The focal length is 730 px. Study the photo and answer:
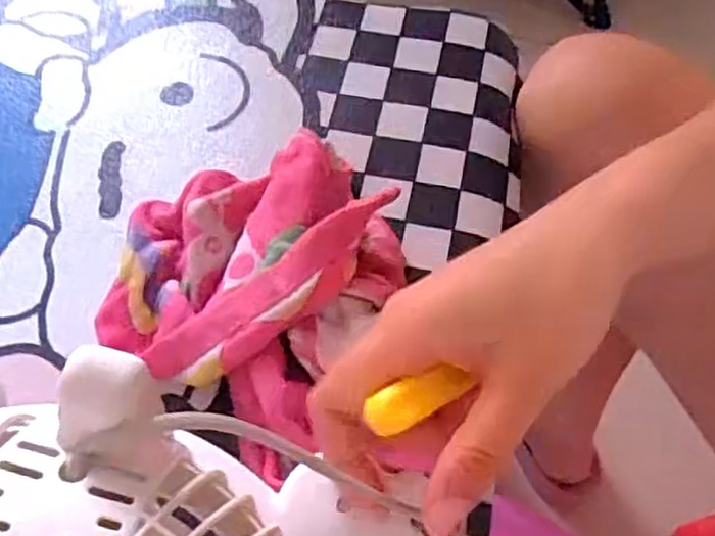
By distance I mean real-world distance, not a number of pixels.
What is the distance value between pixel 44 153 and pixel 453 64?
24.7 centimetres

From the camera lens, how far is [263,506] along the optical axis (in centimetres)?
27.0

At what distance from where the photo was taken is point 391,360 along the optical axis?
10.09 inches

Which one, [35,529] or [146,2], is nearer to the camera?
[35,529]

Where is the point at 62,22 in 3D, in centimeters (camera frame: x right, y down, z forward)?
(-18.6, -15.5, 46.4)

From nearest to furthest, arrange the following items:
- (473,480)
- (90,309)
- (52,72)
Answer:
1. (473,480)
2. (90,309)
3. (52,72)

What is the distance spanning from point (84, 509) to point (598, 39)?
0.38 metres

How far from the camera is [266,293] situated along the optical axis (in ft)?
1.03

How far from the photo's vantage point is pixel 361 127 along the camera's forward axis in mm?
430

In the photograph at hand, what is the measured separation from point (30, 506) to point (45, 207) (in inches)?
9.52

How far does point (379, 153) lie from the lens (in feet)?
1.39

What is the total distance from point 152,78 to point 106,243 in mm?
118

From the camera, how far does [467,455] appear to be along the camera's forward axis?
0.24 m

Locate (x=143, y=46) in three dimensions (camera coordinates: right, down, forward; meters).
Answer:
(-0.133, -0.138, 0.454)

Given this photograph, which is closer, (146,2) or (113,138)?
(113,138)

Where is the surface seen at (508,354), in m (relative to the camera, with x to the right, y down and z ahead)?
(0.051, 0.030, 0.246)

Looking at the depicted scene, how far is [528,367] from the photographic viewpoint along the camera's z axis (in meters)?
0.25

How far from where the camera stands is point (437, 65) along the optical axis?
453 millimetres

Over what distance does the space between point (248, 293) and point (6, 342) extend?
12.7cm

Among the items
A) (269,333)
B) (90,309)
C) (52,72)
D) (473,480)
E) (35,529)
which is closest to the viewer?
(35,529)

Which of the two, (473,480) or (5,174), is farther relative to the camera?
(5,174)

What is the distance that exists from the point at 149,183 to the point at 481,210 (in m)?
0.18

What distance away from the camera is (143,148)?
0.41 meters
